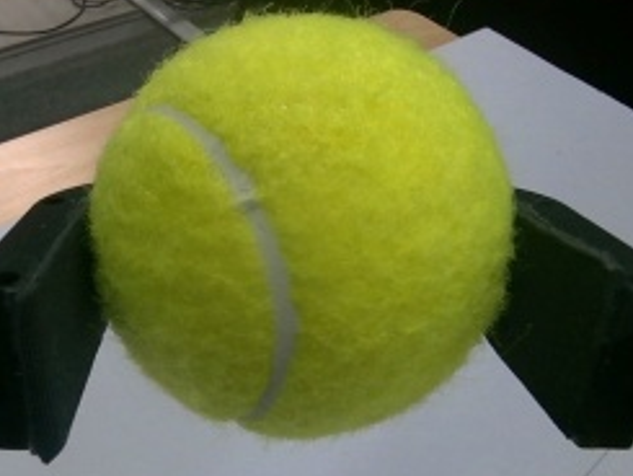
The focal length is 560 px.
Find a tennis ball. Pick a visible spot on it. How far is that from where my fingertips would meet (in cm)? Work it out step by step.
Where the fingertips would meet: at (279, 247), depth ≈ 10.8 cm
Tennis ball: at (303, 213), depth ≈ 7.6 cm
Forward = object depth − fingertip depth = 7.6 − 10.8 = -3.2 cm
Right of the fingertips ≈ 0.2 cm
Down from the fingertips ≈ -0.3 cm
Distance = √(forward² + right² + down²) = √((-3.2)² + 0.2² + (-0.3)²) = 3.2 cm
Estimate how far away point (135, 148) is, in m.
0.084
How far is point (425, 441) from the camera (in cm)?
26.7
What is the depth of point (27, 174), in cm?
39.2
